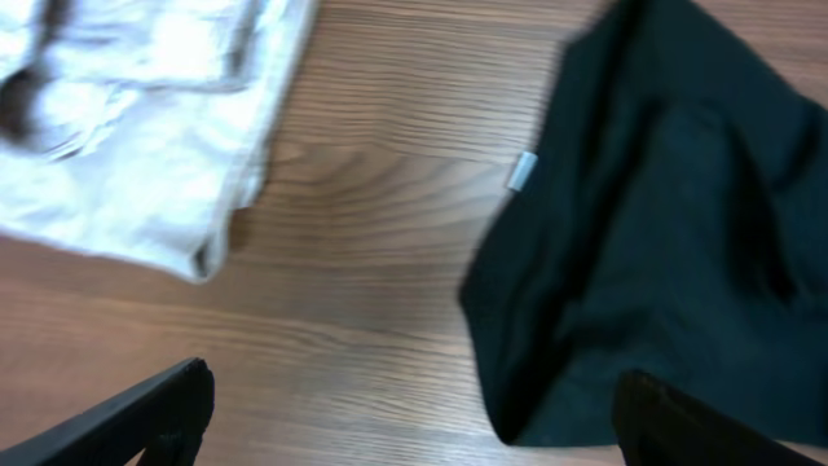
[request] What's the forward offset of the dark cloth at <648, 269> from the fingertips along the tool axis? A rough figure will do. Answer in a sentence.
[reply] The fingertips would come level with the dark cloth at <648, 269> after a forward move of 17 centimeters.
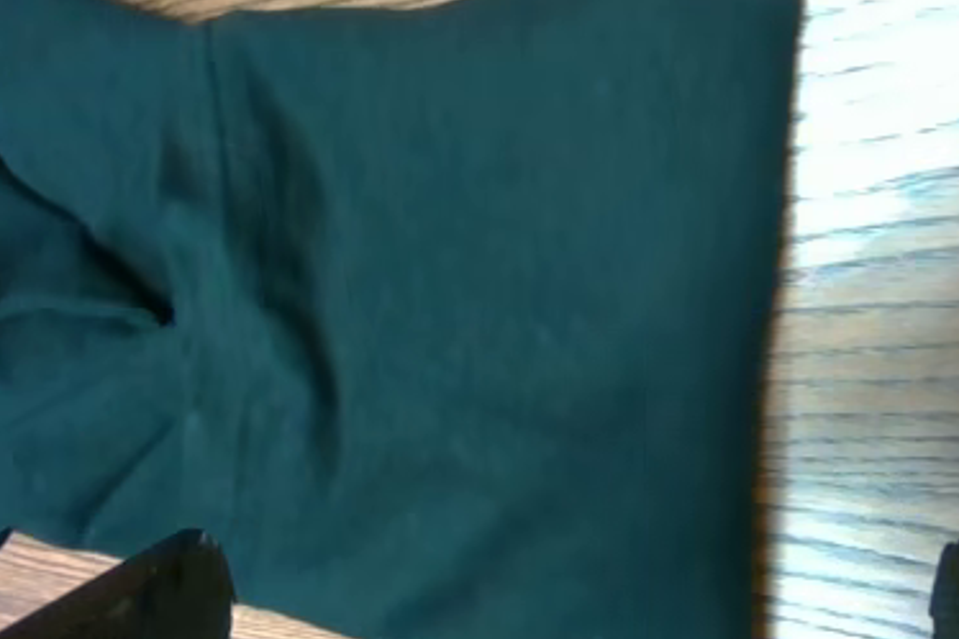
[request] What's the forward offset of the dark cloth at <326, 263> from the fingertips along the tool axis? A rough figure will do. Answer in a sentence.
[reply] The fingertips would come level with the dark cloth at <326, 263> after a forward move of 17 centimeters.
